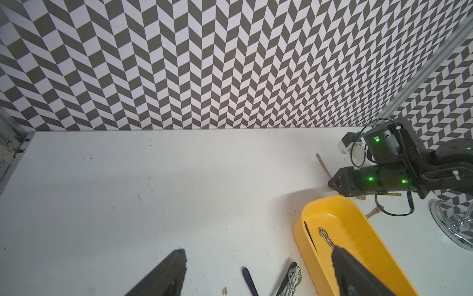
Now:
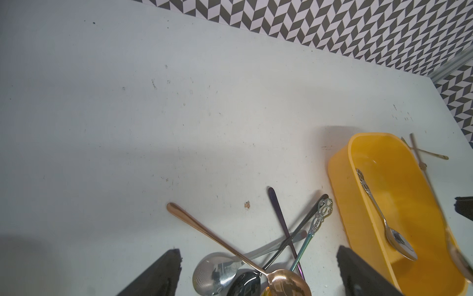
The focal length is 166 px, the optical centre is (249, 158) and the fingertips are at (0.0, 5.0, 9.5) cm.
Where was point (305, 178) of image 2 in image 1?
[275, 249]
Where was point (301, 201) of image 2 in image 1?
[274, 274]
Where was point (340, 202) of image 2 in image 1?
[308, 266]
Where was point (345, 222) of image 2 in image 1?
[315, 285]
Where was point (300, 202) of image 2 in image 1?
[273, 274]
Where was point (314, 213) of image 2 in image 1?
[286, 284]
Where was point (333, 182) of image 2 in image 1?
[300, 247]
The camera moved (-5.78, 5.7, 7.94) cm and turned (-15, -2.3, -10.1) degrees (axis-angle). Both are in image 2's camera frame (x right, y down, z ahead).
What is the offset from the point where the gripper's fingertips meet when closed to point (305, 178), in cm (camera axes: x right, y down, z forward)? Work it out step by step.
Match in image 1: (275, 249)
Lens distortion: small
Corrected for the turn = (275, 249) rotated by (15, 2.3, 10.1) degrees = (268, 202)
Shift in x = 268 - 305 = -37 px
Pixels from centre = 268 - 249 = 19 px
Depth = (focal length · move right - pixels from centre · move ahead) / shift = (166 · (-5.78) - 19 · 7.94) / (-37) = (-959.48 - 150.86) / (-37) = -1110.34 / (-37) = 30.0 cm
Right of the camera ≈ 9.9 cm
Down from the camera ≈ 3.4 cm
From the fingertips = (right, down, depth) - fingertips = (9.9, 3.4, 30.0) - (0.0, 5.0, 9.5) = (9.9, -1.6, 20.5) cm
Would closing now pinch that exact spot? no
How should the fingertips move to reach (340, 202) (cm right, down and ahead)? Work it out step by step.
Match in image 1: (308, 266)
Lens distortion: small
Corrected for the turn = (308, 266) rotated by (15, 2.3, 10.1) degrees = (293, 221)
Shift in x = 293 - 340 = -47 px
Pixels from centre = 293 - 249 = 44 px
Depth = (focal length · move right - pixels from centre · move ahead) / shift = (166 · (-5.78) - 44 · 7.94) / (-47) = (-959.48 - 349.36) / (-47) = -1308.84 / (-47) = 27.8 cm
Right of the camera ≈ 14.9 cm
Down from the camera ≈ 6.9 cm
From the fingertips = (right, down, depth) - fingertips = (14.9, 6.9, 27.8) - (0.0, 5.0, 9.5) = (14.9, 1.9, 18.3) cm
Would closing now pinch that exact spot? no
